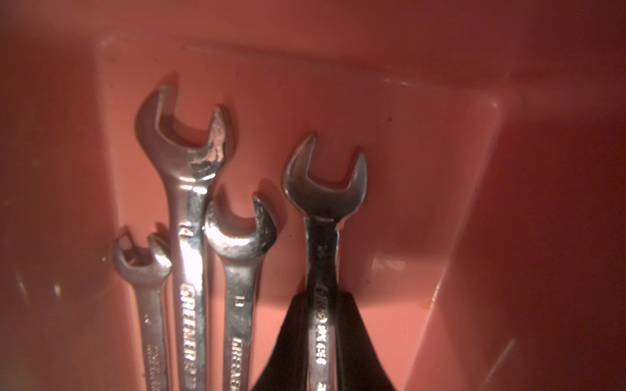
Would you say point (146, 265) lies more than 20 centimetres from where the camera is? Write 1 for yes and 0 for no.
0
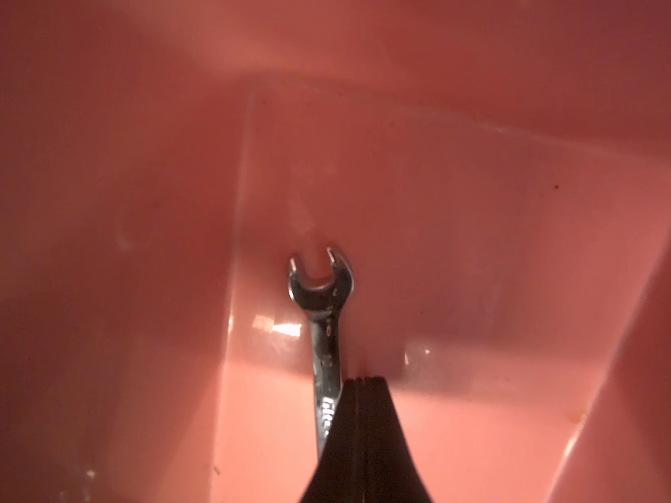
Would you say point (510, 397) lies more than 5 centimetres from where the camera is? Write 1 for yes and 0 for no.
1
